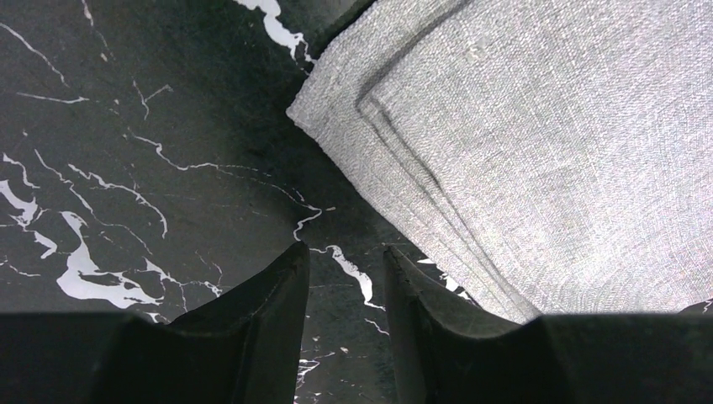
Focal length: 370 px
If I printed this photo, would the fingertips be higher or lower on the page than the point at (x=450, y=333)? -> higher
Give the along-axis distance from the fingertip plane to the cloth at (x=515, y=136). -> 27 millimetres
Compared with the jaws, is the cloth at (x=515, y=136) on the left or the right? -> right
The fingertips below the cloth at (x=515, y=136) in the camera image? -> yes
